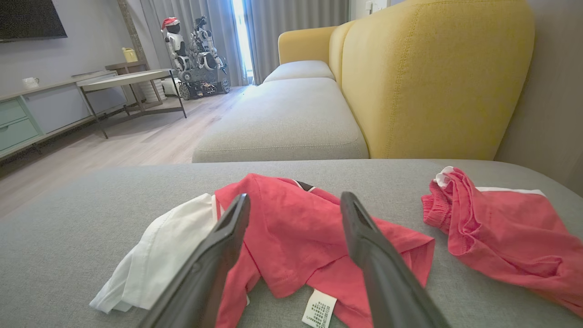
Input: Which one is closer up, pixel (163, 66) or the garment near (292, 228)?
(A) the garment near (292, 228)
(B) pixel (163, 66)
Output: A
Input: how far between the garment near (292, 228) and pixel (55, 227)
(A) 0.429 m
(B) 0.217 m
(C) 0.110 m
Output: A
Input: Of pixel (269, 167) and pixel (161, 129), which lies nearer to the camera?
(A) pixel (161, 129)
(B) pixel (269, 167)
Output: B
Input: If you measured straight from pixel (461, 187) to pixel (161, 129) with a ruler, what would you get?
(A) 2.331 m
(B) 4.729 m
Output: A
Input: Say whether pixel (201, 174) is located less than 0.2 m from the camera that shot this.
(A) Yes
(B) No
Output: B
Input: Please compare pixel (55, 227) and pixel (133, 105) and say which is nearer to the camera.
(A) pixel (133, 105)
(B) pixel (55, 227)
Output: B
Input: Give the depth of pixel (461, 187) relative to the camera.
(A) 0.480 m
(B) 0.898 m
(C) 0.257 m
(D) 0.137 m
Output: C
